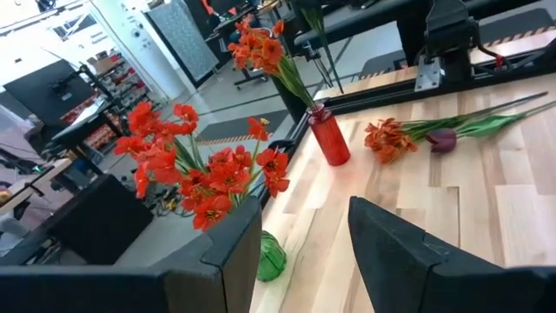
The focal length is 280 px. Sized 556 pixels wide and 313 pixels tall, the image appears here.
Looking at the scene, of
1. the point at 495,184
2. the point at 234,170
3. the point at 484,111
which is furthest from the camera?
the point at 484,111

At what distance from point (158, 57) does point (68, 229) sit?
436.5cm

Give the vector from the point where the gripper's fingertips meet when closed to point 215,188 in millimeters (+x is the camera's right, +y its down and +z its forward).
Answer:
(-66, 6, 130)

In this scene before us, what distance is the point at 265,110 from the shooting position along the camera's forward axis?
347.7cm

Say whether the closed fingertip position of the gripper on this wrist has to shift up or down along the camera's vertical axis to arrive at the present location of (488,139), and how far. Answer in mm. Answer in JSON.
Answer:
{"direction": "up", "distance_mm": 52}

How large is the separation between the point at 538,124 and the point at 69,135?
10.936ft

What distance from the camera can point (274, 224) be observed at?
1.818ft

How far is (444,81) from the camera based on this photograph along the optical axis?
61.6 cm

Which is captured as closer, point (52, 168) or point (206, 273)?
point (206, 273)

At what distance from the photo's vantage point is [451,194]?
0.421 metres

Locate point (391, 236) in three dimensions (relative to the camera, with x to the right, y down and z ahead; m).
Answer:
(0.028, 0.020, 0.072)

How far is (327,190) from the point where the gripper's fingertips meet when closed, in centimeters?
45.6

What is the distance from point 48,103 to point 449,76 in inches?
126.08

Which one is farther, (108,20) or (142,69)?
(142,69)

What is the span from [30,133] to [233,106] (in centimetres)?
249.1

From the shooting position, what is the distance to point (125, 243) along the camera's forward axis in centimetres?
244.6

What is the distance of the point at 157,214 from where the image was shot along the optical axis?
2.691 m

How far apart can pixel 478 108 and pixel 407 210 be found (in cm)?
27.4

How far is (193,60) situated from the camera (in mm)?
5751

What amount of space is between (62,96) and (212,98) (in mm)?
2565

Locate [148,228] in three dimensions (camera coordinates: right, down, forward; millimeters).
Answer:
(-1211, 632, 2562)

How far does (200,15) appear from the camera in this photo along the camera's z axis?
5486 millimetres

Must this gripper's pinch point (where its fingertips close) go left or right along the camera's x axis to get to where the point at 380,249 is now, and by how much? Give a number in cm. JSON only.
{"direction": "right", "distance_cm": 1.8}

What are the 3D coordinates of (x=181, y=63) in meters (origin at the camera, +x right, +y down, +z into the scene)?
(-1.998, -1.913, 5.636)

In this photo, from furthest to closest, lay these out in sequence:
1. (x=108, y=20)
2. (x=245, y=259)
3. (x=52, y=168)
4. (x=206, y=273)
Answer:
(x=108, y=20) > (x=52, y=168) > (x=245, y=259) > (x=206, y=273)

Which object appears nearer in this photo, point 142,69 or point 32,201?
point 32,201

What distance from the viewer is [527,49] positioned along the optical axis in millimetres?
581
